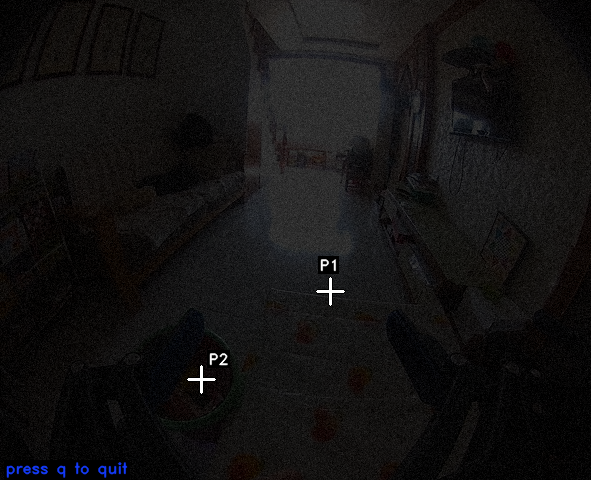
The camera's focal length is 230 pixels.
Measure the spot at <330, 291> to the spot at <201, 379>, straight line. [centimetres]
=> 102 centimeters
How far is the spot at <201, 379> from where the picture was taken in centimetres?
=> 39 centimeters
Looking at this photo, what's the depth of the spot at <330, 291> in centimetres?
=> 132 centimeters
